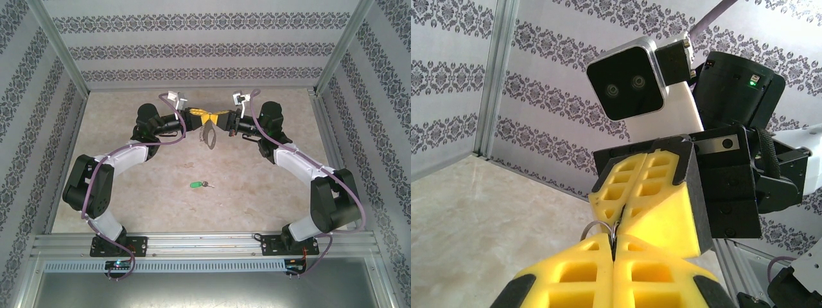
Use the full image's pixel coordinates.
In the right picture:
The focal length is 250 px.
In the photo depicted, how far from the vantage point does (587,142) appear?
72.0 centimetres

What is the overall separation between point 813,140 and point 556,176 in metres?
0.64

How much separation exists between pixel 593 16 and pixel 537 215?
0.49 metres

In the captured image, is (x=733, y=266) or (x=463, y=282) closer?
(x=463, y=282)

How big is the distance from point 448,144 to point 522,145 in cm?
19.1

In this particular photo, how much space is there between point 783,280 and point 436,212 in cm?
62.2

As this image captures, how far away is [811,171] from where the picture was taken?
9.59 inches

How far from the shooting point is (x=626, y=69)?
15.1 cm

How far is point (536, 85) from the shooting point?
69.5 cm

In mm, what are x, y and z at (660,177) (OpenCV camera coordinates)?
(23, 10, 120)

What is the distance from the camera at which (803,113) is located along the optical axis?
60.6cm

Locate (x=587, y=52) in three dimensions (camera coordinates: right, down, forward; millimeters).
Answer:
(-64, -267, 647)

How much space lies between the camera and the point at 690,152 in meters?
0.13

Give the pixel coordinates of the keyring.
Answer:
(594, 223)

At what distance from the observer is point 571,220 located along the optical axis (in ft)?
1.89

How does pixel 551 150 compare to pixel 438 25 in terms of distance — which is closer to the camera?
pixel 438 25

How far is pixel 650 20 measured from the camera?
60.0 centimetres

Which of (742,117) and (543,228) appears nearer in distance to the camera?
(742,117)
